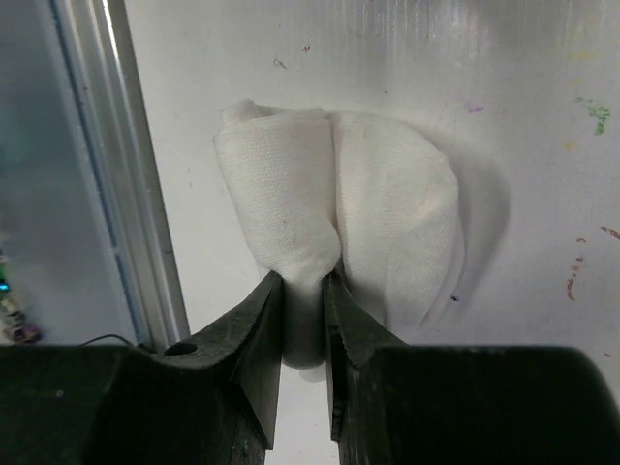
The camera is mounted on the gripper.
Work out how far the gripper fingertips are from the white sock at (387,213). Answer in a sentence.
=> The distance from the fingertips to the white sock at (387,213) is 4.9cm.
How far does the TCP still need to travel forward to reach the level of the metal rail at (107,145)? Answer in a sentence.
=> The remaining forward travel before the fingers are even with the metal rail at (107,145) is 12.5cm.
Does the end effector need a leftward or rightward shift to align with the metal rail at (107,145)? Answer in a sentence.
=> To reach the metal rail at (107,145), the hand has to go left.
